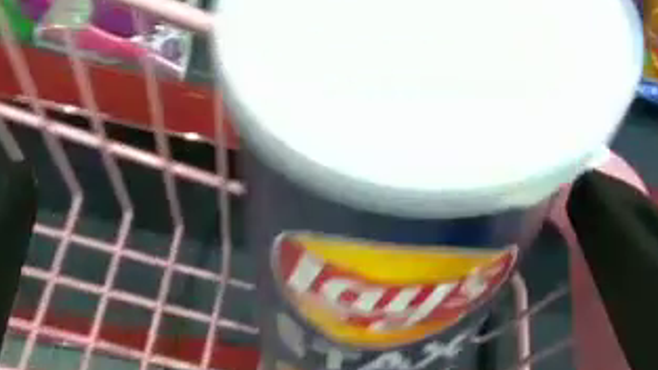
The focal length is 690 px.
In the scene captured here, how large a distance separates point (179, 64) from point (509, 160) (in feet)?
1.252

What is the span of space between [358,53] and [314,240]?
33mm

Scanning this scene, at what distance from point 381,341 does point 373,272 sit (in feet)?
0.100

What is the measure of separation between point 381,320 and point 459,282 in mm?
18

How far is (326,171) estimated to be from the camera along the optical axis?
104 mm

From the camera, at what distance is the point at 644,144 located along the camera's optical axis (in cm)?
53.2

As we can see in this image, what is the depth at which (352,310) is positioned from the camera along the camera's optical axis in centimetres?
13.6

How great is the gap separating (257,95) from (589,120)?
2.05 inches

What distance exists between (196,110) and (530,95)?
0.372m

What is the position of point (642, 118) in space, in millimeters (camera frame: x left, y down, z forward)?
(-233, -49, 544)

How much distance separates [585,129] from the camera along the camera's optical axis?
4.38 inches

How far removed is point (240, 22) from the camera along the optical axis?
115mm

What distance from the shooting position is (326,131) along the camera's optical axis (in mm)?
106

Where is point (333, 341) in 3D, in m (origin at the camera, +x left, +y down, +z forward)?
(-0.001, 0.035, 0.151)

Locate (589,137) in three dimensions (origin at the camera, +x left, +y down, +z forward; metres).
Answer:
(-0.040, -0.007, 0.111)

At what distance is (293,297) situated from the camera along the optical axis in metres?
0.143

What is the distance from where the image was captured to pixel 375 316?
13.7 cm

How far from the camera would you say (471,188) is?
0.105m
